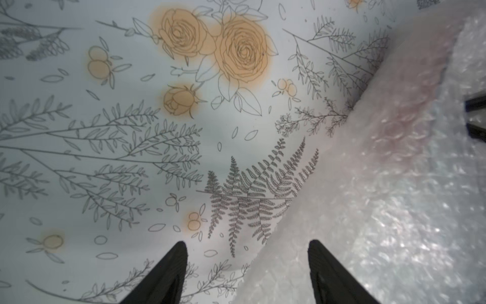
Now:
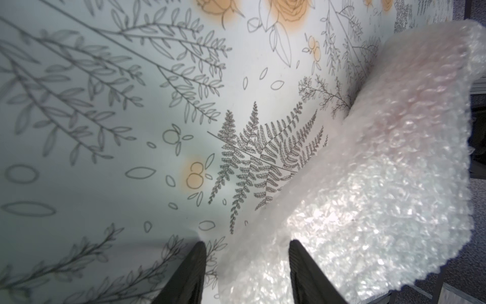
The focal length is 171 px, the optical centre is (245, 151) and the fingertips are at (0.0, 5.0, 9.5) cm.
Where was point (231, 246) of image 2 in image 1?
[235, 266]
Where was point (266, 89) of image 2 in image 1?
[240, 142]
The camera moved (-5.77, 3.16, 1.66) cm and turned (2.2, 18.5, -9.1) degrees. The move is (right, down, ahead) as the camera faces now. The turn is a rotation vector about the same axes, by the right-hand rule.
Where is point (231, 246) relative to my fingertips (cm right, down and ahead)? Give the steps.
In image 1: (235, 266)
Lens distortion: small
Corrected for the turn = (235, 266) rotated by (-2.2, -18.5, 9.1) degrees = (154, 279)
Disparity in x = 154 − 231 = -77 px
Pixels from centre = 154 − 245 = -91 px
Depth = (focal length × move right − pixels from centre × move ahead) / disparity = (171 × (-5.77) − (-91) × 1.66) / (-77) = (-986.67 − (-151.06)) / (-77) = -835.61 / (-77) = 10.9 cm
Right of the camera ≈ -0.9 cm
Down from the camera ≈ 5.7 cm
Offset = (right, down, depth) − fingertips = (-0.9, 5.7, 10.9) − (0.0, 5.0, 9.5) = (-0.9, 0.7, 1.4) cm
Between the fingers? maybe
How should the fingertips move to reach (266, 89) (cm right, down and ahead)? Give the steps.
In image 1: (240, 142)
Lens distortion: small
Corrected for the turn = (240, 142) rotated by (-2.2, -18.5, 9.1) degrees = (184, 143)
Disparity in x = 184 − 266 = -82 px
Pixels from centre = 184 − 245 = -61 px
Depth = (focal length × move right − pixels from centre × move ahead) / disparity = (171 × (-5.77) − (-61) × 1.66) / (-82) = (-986.67 − (-101.26)) / (-82) = -885.41 / (-82) = 10.8 cm
Right of the camera ≈ 1.3 cm
Down from the camera ≈ -3.7 cm
Offset = (right, down, depth) − fingertips = (1.3, -3.7, 10.8) − (0.0, 5.0, 9.5) = (1.3, -8.7, 1.3) cm
Between the fingers? no
